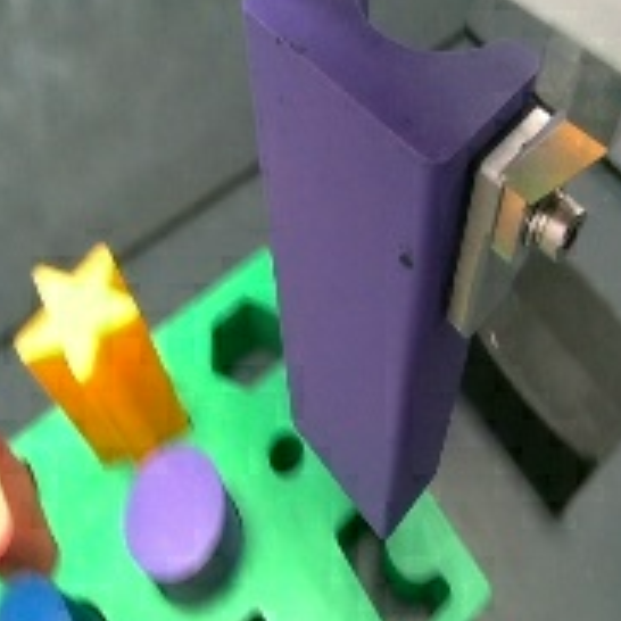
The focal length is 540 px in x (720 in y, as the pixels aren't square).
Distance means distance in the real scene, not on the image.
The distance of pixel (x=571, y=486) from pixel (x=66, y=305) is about 29.3 cm.
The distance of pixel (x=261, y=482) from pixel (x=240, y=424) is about 3.2 cm.
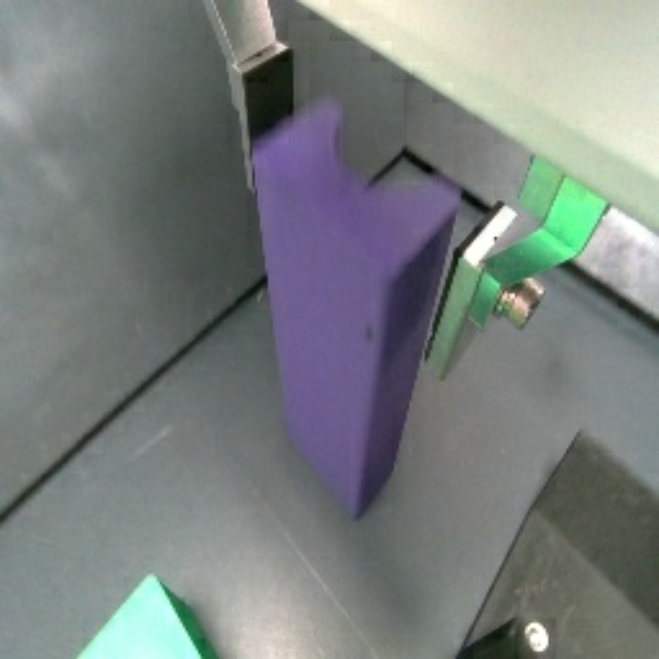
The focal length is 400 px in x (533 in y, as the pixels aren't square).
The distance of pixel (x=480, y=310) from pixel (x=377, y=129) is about 27.4 cm.
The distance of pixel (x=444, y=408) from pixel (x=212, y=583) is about 15.5 cm.
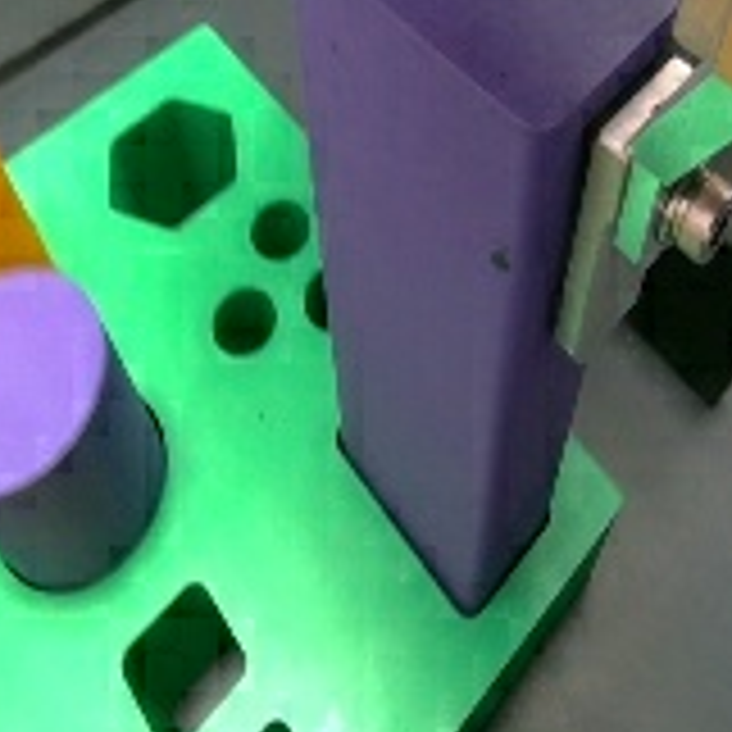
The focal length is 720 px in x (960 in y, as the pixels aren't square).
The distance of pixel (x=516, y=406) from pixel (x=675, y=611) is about 14.3 cm.
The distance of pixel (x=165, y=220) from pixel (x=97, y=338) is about 14.7 cm.
